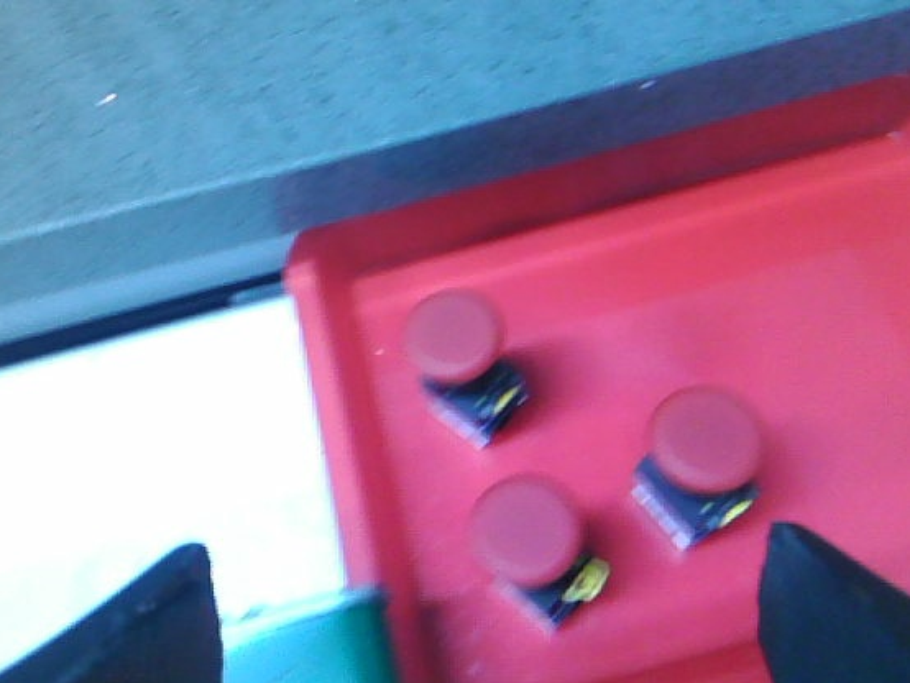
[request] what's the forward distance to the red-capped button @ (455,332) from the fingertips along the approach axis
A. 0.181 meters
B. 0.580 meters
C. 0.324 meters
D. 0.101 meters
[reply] A. 0.181 meters
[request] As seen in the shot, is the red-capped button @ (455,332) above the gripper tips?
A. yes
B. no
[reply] A. yes
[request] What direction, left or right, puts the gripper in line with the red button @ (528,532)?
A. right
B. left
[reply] A. right
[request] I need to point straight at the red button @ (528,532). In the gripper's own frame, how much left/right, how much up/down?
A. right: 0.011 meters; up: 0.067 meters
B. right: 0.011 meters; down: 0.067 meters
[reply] B. right: 0.011 meters; down: 0.067 meters
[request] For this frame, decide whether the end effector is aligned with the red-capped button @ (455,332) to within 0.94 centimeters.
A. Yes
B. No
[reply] B. No
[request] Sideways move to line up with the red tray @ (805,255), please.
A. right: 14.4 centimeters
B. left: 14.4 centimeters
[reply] A. right: 14.4 centimeters
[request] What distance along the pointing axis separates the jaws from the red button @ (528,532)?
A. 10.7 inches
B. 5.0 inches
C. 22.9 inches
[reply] B. 5.0 inches
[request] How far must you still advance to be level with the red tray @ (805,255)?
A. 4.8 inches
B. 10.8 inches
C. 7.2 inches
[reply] B. 10.8 inches
